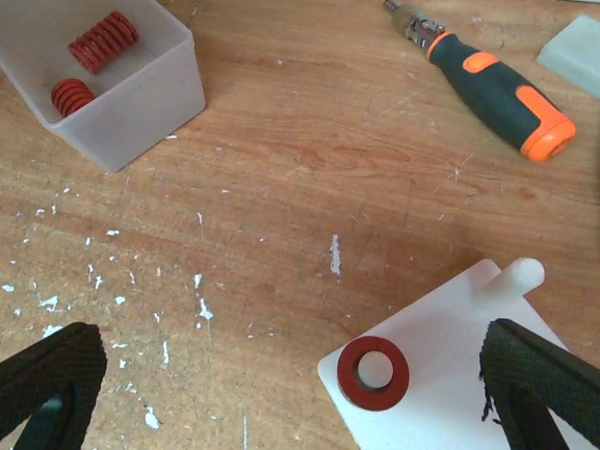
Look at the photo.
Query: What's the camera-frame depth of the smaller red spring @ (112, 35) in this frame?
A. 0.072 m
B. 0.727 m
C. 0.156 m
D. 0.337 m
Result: D
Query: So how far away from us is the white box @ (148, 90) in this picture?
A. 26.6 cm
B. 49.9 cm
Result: A
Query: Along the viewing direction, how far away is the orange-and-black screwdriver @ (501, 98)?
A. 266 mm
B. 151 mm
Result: A
